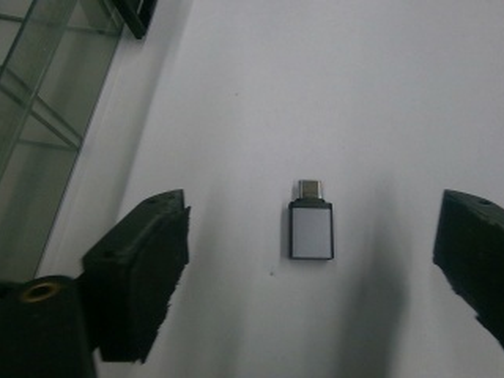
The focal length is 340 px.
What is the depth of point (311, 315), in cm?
11.0
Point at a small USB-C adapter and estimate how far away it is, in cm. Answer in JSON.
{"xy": [311, 210], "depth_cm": 11.2}
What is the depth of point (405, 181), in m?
0.125
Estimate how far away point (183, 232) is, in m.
0.088
